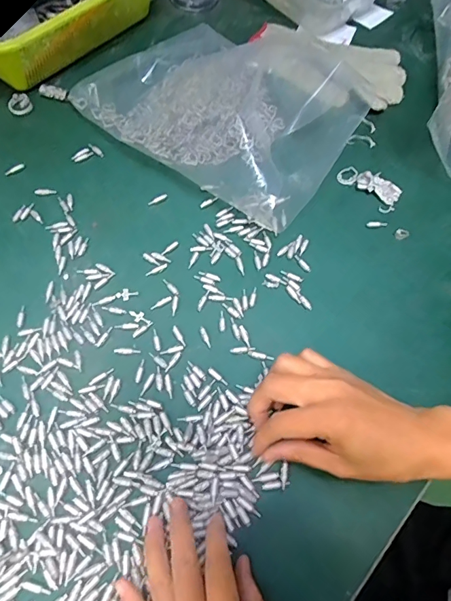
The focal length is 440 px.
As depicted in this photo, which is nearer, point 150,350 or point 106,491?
point 106,491

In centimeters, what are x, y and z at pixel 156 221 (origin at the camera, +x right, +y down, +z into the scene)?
(-6.7, -7.7, 42.4)

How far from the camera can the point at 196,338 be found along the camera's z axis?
0.36 meters

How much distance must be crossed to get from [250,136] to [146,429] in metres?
0.33

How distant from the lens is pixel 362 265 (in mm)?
402

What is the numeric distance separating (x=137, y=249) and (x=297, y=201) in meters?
0.16

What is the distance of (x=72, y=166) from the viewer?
45.4cm

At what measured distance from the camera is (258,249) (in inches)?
16.11

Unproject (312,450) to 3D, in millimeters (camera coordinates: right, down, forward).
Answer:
(59, 101, 293)

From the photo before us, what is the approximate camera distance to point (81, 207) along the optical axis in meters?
0.43

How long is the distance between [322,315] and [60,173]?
30.1cm

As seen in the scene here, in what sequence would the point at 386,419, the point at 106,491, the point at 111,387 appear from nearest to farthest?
the point at 386,419
the point at 106,491
the point at 111,387

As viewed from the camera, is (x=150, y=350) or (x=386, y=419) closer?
(x=386, y=419)

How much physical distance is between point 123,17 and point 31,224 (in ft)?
1.08

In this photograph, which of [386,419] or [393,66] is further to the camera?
[393,66]

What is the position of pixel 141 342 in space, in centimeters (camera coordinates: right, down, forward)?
(-7.0, 3.5, 36.2)

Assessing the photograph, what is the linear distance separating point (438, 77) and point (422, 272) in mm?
307

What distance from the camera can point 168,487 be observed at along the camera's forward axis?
1.009 ft

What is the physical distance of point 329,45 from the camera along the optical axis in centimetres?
56.4

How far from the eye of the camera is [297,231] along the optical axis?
418 mm

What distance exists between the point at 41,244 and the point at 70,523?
0.24 meters

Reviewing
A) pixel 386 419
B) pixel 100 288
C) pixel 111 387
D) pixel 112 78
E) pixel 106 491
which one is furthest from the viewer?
pixel 112 78

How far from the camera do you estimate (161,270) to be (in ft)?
1.29
